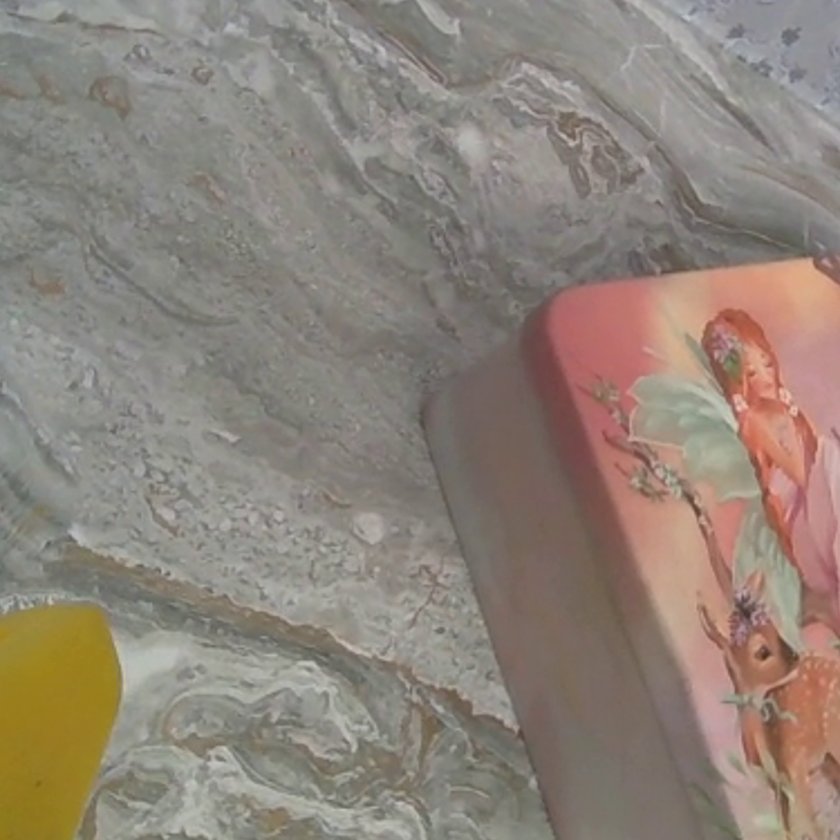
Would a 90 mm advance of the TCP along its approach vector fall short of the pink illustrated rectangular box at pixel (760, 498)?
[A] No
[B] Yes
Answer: [B] Yes
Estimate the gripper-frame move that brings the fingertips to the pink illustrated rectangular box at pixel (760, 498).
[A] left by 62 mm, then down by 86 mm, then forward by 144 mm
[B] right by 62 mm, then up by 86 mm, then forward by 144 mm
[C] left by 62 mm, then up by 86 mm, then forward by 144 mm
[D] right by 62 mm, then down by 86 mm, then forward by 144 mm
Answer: [D] right by 62 mm, then down by 86 mm, then forward by 144 mm
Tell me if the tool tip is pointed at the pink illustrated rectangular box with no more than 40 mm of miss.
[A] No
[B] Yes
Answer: [A] No
